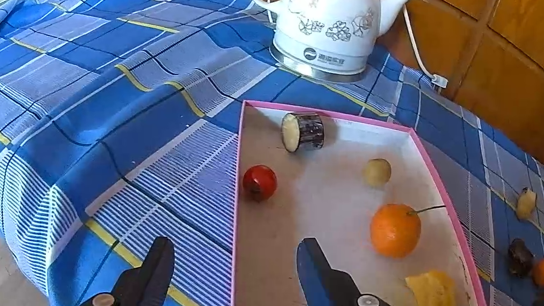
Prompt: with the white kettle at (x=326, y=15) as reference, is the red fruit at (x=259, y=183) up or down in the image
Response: down

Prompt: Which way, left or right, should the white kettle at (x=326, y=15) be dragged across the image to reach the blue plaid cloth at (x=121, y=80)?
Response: left

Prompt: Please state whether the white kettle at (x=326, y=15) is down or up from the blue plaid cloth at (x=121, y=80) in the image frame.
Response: up

